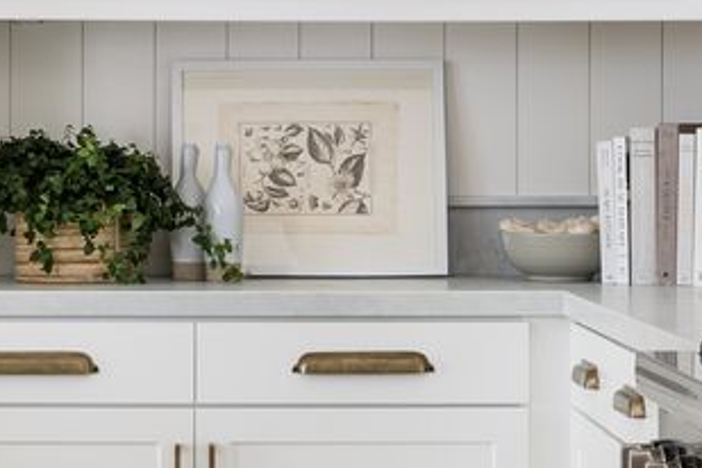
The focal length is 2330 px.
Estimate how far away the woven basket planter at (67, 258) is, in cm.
406.2
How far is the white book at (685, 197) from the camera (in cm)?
393.9
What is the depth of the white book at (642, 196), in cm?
398.8
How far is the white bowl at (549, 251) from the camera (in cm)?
420.5
